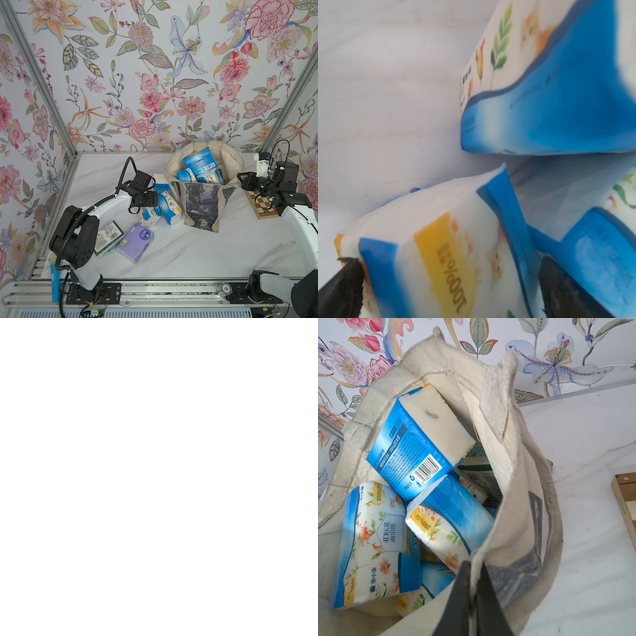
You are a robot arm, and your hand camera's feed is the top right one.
- lateral correction for the neighbour at pixel [618, 277]: right 6.8 cm
